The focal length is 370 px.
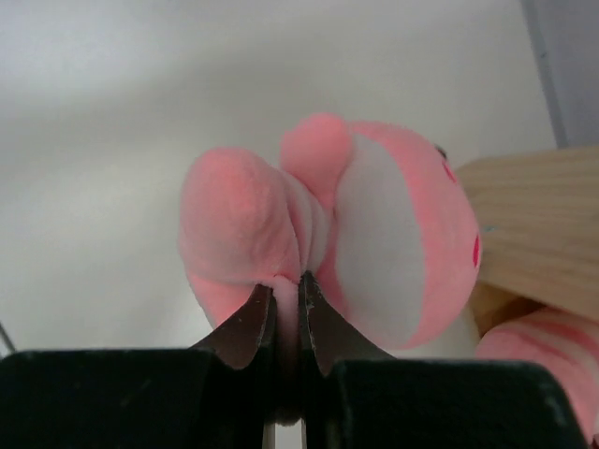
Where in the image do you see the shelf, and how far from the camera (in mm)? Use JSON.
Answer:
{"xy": [538, 215], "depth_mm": 242}

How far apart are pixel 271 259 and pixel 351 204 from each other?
0.051m

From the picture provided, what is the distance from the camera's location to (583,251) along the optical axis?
0.178m

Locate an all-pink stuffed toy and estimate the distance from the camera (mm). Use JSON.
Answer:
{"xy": [393, 235], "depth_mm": 158}

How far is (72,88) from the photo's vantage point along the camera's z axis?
0.369 m

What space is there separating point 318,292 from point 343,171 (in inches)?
2.69

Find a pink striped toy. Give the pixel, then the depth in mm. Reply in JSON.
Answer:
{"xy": [552, 359], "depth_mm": 182}

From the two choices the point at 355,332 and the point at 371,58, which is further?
the point at 371,58

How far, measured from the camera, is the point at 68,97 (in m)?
0.369

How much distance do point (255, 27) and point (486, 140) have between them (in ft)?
1.055

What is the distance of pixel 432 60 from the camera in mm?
449

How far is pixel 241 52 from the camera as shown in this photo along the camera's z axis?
400 mm

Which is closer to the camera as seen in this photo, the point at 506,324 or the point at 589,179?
the point at 506,324

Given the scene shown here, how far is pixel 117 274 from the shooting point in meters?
0.396

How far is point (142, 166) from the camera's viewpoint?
39.0cm

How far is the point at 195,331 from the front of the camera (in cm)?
42.0

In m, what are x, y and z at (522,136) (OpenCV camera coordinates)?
(0.300, -0.123, 0.488)

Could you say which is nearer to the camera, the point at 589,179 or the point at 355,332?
the point at 355,332

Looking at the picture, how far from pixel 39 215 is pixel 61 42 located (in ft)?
0.577

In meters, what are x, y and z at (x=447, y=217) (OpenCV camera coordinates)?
(0.066, -0.005, 0.163)
